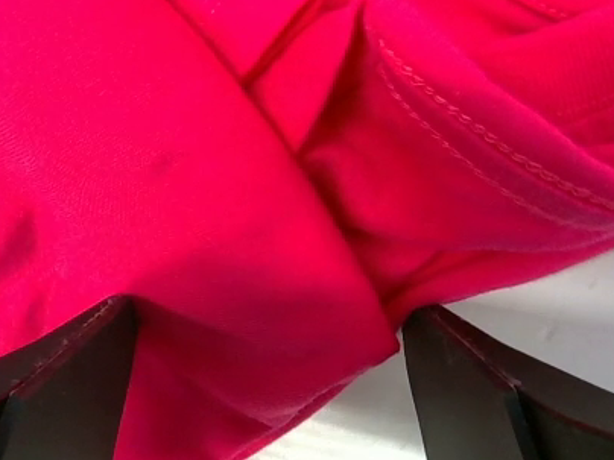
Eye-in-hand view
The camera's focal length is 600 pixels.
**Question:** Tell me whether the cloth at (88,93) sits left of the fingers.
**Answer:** yes

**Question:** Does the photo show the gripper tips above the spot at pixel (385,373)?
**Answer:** yes

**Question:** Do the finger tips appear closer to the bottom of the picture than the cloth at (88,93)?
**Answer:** yes

